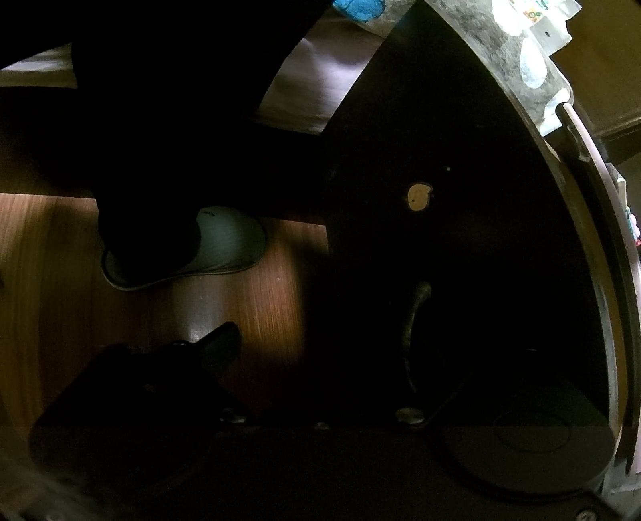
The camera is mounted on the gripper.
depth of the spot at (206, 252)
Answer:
The camera is 15.7 inches from the spot at (206, 252).
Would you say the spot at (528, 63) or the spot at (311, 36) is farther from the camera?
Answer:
Farther: the spot at (528, 63)
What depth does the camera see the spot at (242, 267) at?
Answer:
About 17.7 inches.
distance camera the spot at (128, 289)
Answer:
Around 14.3 inches.
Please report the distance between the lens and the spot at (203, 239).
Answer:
The camera is 15.6 inches from the spot at (203, 239).
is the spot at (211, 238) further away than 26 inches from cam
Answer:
No
